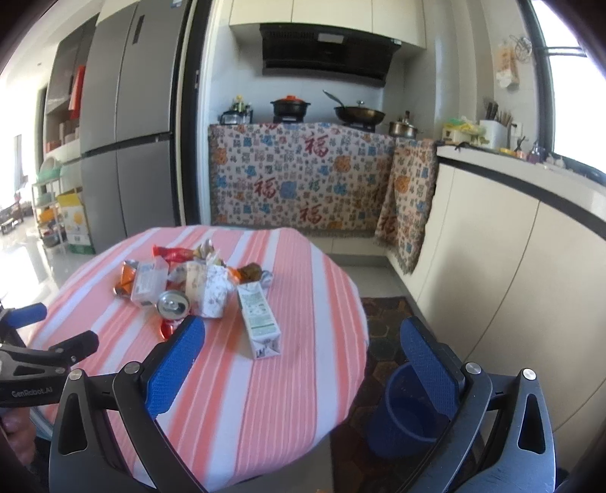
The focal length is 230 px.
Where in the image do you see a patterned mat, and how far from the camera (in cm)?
(383, 322), 97.6 cm

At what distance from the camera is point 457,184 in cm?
66.7

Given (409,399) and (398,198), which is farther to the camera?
(398,198)

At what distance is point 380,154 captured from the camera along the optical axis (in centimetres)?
105.6

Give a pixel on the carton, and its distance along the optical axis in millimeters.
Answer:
(260,322), 275 millimeters

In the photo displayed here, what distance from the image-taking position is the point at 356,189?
1140 mm

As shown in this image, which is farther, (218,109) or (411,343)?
(218,109)

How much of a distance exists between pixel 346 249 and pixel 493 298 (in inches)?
35.39

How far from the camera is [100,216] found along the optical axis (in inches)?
45.50

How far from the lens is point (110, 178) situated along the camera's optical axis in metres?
1.043

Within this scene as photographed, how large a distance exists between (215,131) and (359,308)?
1067 mm

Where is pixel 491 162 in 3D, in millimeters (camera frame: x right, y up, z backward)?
(539, 250, -459)

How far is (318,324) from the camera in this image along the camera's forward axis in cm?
34.0

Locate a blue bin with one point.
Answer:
(407, 413)

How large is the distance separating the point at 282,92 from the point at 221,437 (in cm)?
183.4

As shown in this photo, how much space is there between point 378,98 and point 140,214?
5.991 feet

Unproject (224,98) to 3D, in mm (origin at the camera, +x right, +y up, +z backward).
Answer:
(-459, 918, -1142)

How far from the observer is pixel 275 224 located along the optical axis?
123.3 cm

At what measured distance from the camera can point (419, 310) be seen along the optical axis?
3.131 ft

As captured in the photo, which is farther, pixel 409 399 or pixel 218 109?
pixel 218 109
